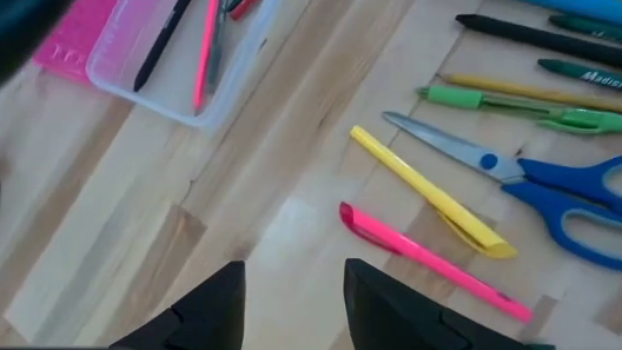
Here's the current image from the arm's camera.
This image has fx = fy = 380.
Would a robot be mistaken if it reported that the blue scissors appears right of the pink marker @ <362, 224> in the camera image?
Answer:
no
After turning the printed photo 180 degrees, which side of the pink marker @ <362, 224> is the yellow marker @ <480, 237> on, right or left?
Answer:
left
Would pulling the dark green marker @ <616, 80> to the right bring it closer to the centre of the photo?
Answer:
no
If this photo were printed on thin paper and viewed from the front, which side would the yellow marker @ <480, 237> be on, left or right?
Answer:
right
